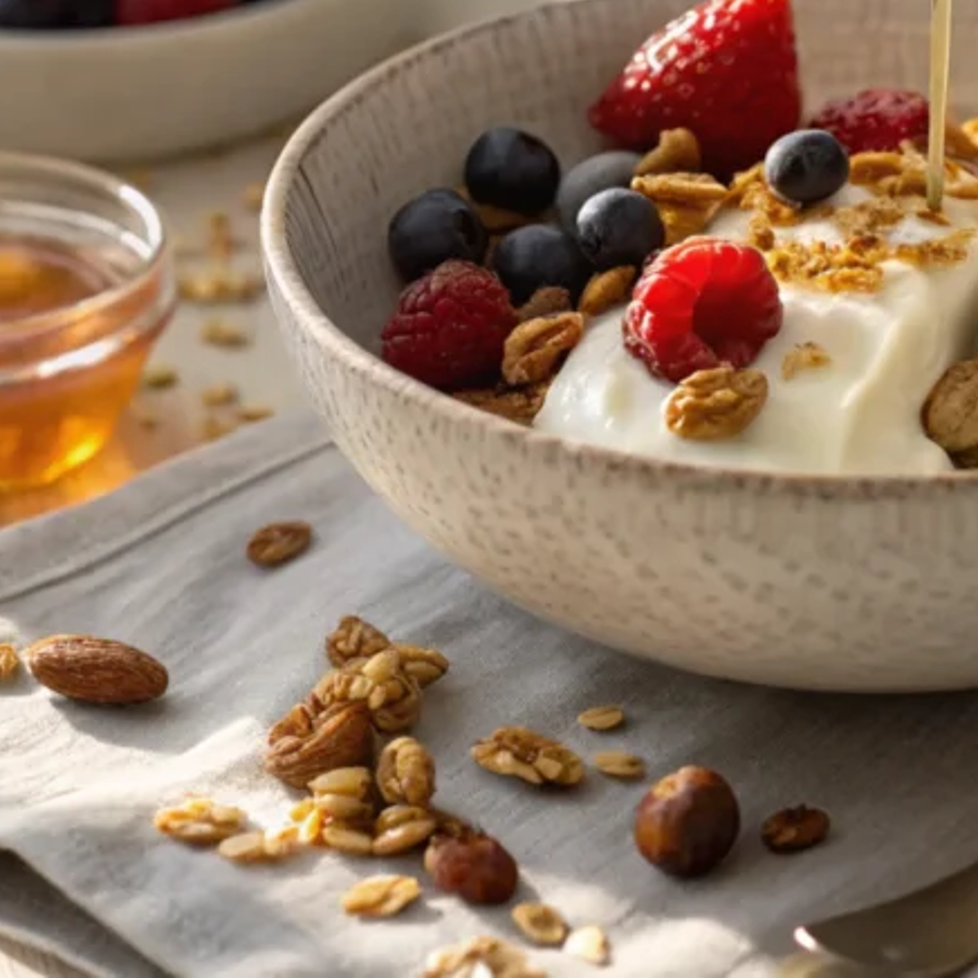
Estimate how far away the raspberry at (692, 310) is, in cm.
57.3
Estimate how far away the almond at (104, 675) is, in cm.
58.0
